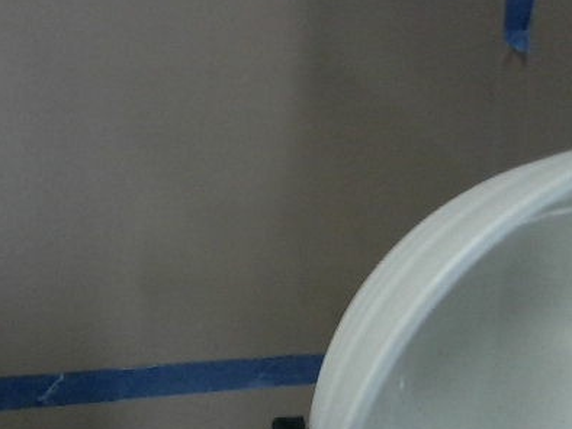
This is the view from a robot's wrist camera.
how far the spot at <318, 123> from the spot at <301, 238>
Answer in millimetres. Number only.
34

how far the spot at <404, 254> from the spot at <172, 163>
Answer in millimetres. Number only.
72

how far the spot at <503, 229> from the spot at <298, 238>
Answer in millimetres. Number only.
81

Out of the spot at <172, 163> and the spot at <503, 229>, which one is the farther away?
spot at <172, 163>

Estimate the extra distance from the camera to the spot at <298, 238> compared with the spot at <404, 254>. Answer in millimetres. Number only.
49

